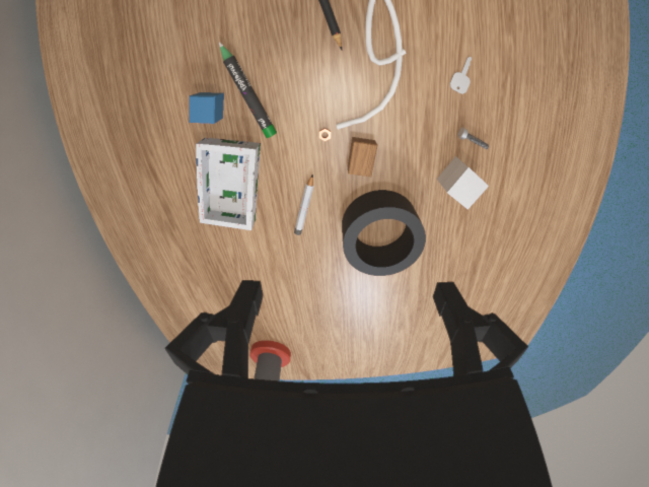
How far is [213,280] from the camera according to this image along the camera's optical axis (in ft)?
1.520

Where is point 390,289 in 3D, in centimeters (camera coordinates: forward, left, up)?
(46.7, -11.3, -7.8)

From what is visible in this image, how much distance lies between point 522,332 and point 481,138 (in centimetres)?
52.8

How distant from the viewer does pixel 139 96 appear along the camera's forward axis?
0.915 feet

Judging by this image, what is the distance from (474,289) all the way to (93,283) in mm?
727

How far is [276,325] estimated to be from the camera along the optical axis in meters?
0.530

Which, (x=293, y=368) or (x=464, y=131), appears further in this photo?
(x=293, y=368)

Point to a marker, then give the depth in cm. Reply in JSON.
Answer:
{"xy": [247, 92], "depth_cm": 27.5}

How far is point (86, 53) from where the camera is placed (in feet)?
0.748

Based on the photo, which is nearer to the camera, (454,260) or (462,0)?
(462,0)

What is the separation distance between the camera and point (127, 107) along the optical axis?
285 millimetres

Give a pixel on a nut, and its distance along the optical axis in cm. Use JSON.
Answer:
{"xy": [321, 136], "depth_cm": 31.6}

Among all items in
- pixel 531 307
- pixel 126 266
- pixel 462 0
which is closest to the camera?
pixel 462 0

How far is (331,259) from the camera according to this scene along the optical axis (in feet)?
1.410

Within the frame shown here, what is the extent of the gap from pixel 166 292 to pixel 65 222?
0.800 ft

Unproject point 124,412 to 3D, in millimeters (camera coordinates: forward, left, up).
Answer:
(423, 430, -362)

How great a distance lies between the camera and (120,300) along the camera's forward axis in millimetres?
492

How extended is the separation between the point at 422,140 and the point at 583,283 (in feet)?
6.333

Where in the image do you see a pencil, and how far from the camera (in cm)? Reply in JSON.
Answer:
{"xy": [304, 206], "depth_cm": 36.6}

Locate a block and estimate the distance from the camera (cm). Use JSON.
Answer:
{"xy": [362, 156], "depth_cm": 31.1}

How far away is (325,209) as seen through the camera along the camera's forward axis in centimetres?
37.9

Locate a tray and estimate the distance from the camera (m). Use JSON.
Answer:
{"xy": [227, 182], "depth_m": 0.353}
